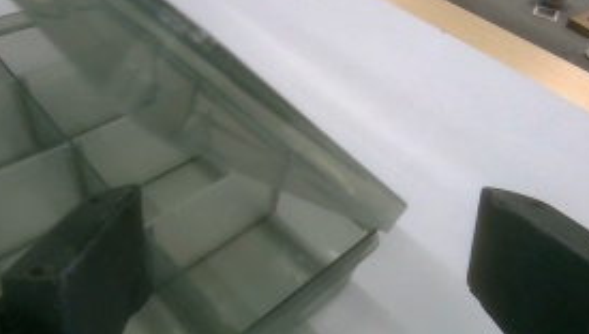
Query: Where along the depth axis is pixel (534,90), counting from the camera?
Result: I'd say 12.5 in.
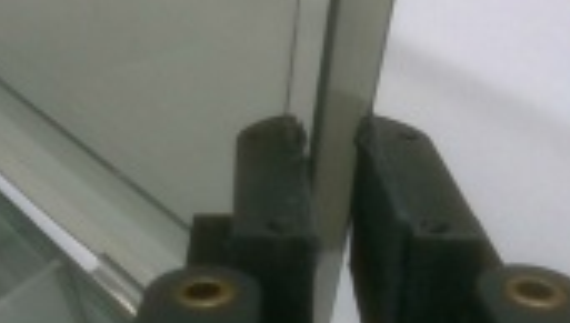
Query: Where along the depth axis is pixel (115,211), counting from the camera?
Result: I'd say 5.8 in.
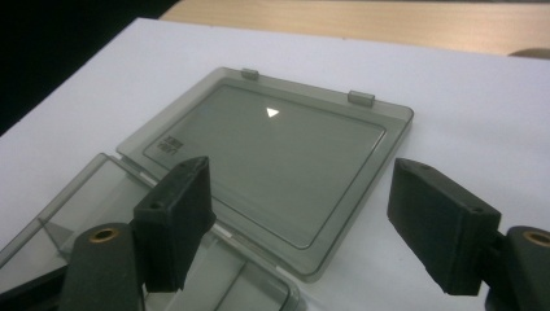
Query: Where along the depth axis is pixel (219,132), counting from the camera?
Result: I'd say 10.2 in.
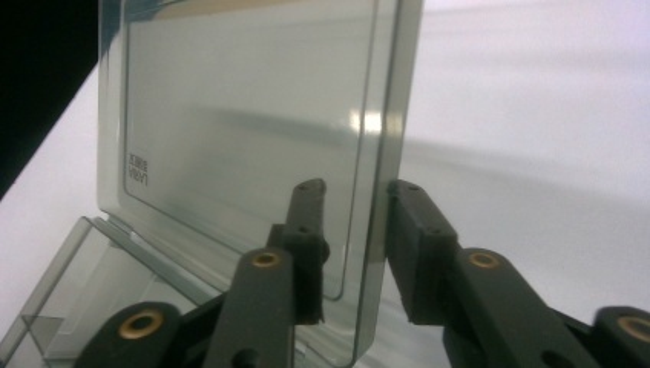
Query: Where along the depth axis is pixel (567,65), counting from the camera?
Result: I'd say 5.8 in.
